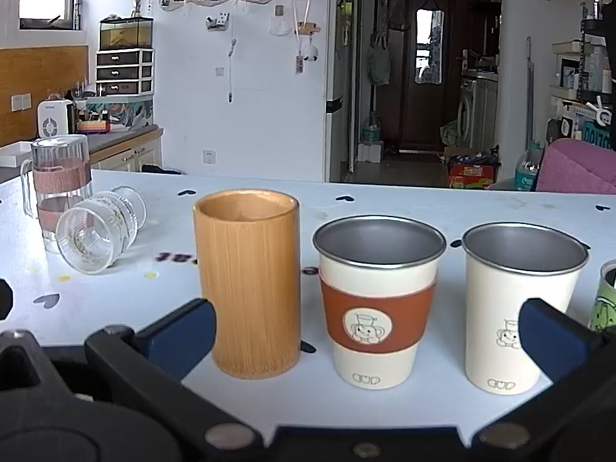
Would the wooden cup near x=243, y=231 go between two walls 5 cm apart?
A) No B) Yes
A)
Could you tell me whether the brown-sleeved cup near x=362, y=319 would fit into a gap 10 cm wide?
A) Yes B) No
A)
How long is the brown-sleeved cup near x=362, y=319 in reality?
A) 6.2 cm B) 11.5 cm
B)
